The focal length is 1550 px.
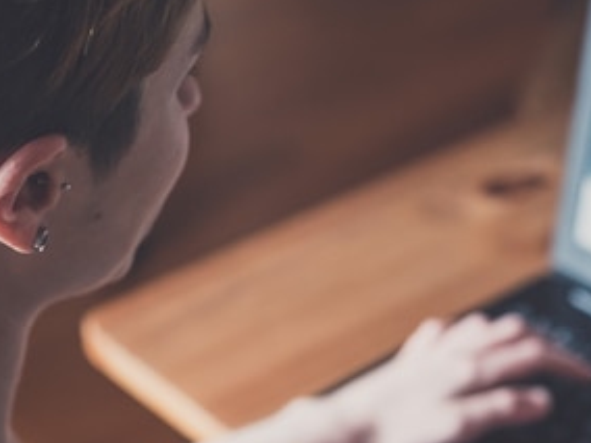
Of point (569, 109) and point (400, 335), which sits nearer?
point (400, 335)

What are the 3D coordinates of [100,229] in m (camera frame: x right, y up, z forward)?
(-0.11, 0.00, 0.91)

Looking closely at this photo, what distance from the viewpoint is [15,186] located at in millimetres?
809

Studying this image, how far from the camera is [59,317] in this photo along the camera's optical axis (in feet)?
8.27

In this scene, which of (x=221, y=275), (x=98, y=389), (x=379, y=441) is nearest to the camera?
(x=379, y=441)

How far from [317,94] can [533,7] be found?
0.58 meters

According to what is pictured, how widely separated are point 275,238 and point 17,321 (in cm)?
55

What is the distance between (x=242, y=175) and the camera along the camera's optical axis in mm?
2845

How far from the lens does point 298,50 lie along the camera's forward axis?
3224 millimetres

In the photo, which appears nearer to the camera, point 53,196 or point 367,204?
point 53,196

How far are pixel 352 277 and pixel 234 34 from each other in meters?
1.92

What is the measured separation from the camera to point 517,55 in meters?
3.19

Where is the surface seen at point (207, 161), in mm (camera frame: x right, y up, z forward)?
(-164, 111, 2873)

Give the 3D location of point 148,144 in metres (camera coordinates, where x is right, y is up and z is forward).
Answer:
(-0.08, 0.04, 0.90)

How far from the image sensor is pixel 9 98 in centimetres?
78

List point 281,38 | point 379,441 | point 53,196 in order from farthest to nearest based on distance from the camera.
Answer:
point 281,38 → point 379,441 → point 53,196

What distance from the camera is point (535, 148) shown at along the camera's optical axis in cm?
157

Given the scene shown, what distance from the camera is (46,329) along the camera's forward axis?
8.18 ft

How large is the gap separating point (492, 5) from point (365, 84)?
17.1 inches

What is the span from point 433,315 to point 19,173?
64cm

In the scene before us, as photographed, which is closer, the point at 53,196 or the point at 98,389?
the point at 53,196

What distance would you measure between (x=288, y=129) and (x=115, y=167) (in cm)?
211

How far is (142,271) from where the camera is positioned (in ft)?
8.53
